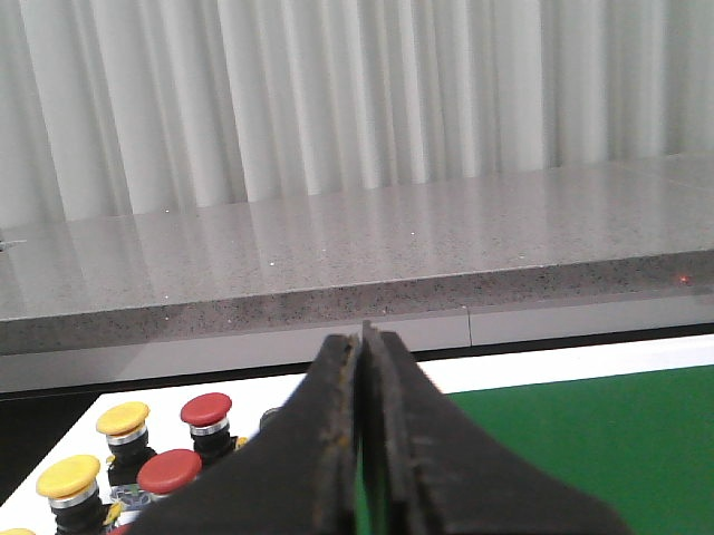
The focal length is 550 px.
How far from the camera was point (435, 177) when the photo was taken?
3.445 ft

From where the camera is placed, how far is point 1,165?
1.068 meters

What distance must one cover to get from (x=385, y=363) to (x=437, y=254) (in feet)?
1.772

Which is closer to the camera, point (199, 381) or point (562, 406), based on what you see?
point (562, 406)

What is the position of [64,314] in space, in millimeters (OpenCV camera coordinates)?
(-317, 78, 594)

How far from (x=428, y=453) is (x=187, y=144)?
1063 mm

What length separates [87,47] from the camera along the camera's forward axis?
1.006 metres

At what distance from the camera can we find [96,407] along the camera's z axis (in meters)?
0.584

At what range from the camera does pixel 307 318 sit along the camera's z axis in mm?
586

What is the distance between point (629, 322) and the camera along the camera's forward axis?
1.921 ft

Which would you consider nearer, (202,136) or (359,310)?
(359,310)

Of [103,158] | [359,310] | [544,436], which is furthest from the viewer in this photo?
[103,158]

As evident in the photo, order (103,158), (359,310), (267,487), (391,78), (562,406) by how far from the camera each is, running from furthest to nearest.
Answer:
(103,158), (391,78), (359,310), (562,406), (267,487)

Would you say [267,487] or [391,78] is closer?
[267,487]

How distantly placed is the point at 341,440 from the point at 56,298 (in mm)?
680

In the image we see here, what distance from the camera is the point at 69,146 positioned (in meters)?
1.062

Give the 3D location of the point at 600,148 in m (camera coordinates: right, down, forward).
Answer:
(0.461, -0.179, 1.047)

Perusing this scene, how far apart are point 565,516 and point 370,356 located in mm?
57

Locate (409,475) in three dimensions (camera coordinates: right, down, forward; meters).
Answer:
(0.006, 0.028, 0.067)

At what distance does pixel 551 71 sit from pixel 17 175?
3.392 ft

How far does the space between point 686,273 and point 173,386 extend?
556 mm

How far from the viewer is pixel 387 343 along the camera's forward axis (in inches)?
4.40

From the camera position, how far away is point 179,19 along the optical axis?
987 millimetres
